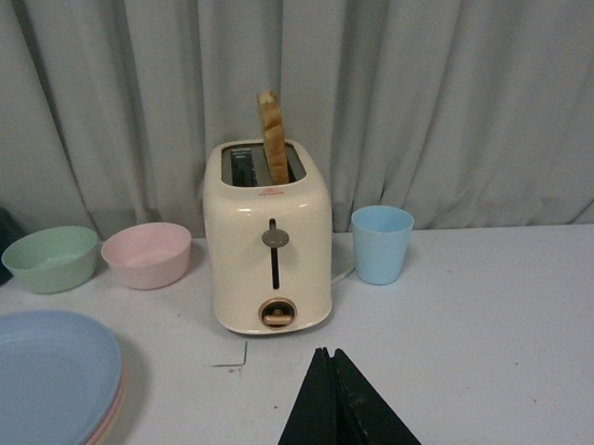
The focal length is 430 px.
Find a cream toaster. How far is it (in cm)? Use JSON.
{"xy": [268, 231], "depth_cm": 37.8}
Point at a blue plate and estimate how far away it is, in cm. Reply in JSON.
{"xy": [26, 382], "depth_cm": 41.7}
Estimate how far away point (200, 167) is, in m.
0.596
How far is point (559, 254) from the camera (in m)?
0.613
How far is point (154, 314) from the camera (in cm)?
51.3
